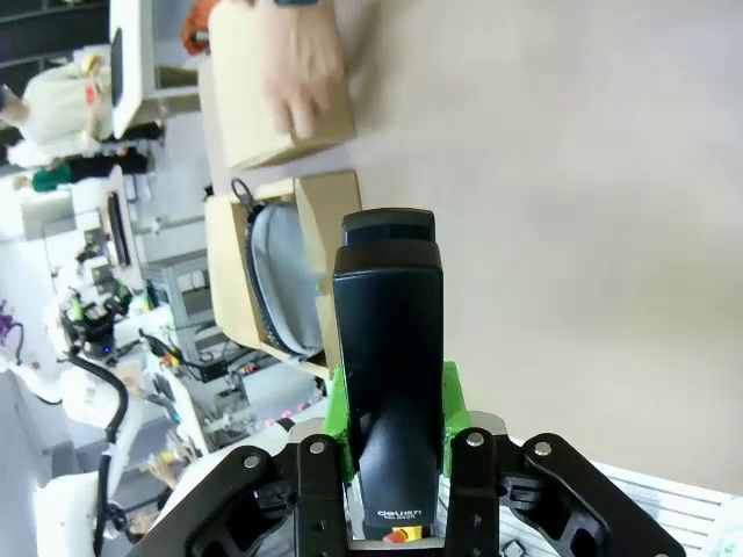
> What's the z-distance of the black stapler from the camera? [cm] Digits only.
10.7
> How wide is the black stapler, for grasping purposes? [cm] Digits only.
2.6
